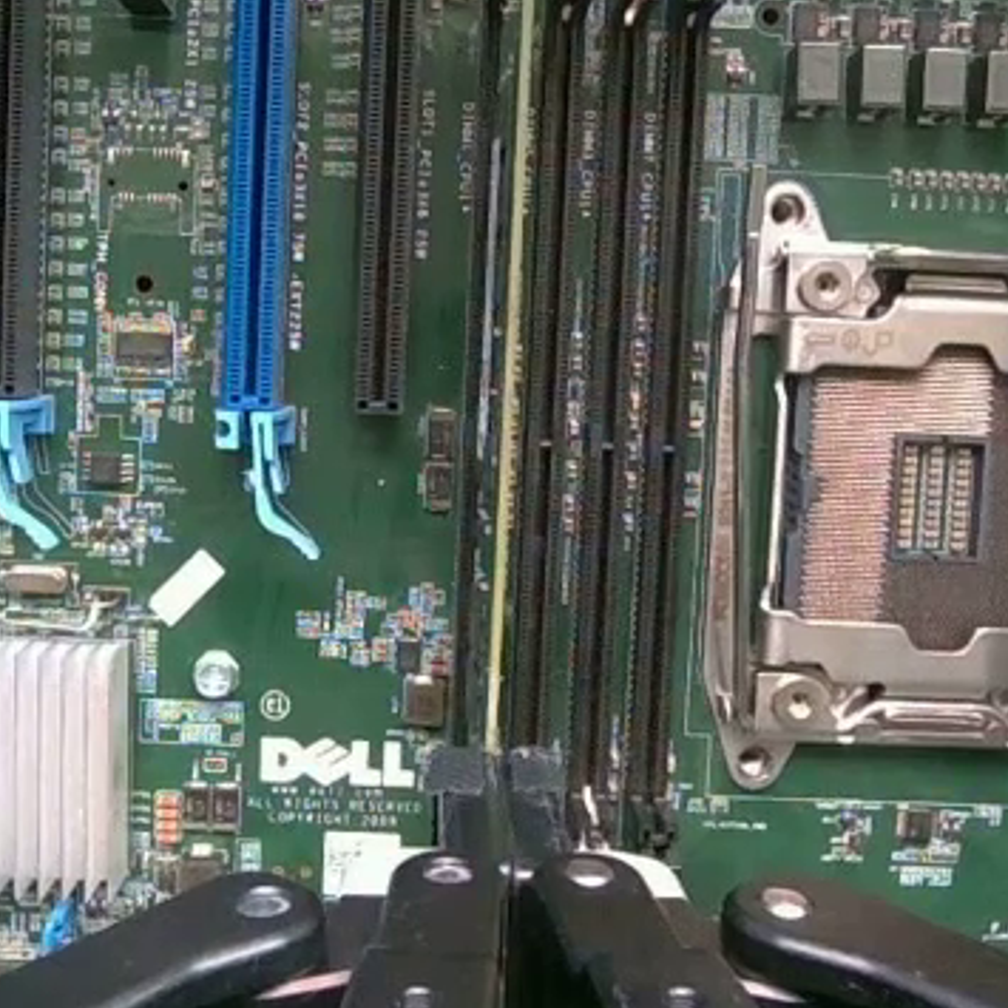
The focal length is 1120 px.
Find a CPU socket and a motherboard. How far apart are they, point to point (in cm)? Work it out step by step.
CPU socket: pixel (932, 472), depth ≈ 18.9 cm
Motherboard: pixel (492, 231), depth ≈ 18.5 cm
Gap across the image ≈ 8.5 cm
Depth gap = 18.9 - 18.5 = 0.4 cm
Total distance = √(gap across the image² + depth gap²) = √(8.5² + 0.4²) = 8.5 cm
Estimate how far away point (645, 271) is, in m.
0.187
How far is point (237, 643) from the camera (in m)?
0.191
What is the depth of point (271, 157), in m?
0.180
